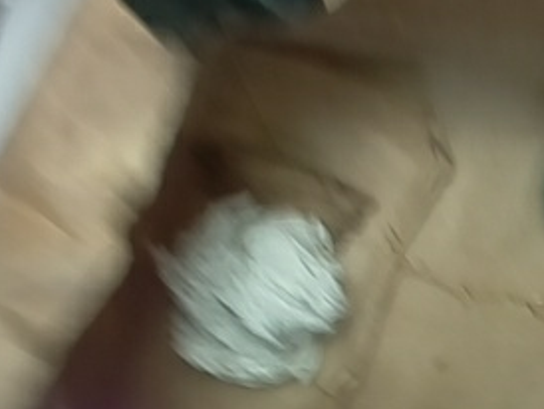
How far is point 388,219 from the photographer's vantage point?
0.23 m

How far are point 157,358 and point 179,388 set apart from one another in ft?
0.04

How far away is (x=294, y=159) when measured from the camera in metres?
0.24

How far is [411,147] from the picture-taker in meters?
0.23

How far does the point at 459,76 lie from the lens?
0.23 metres

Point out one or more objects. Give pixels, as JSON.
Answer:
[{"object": "crumpled off-white paper wad", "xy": [253, 286]}]

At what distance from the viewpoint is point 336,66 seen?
241mm

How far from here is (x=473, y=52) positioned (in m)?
0.23

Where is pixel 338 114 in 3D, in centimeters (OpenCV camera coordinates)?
(2.4, -3.3, 24.0)

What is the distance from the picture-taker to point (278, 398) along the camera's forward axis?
234mm

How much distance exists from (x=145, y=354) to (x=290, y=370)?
54mm

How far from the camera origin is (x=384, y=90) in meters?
0.24

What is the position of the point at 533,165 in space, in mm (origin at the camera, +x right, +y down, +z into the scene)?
(93, -15, 228)

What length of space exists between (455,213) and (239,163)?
8.0 centimetres
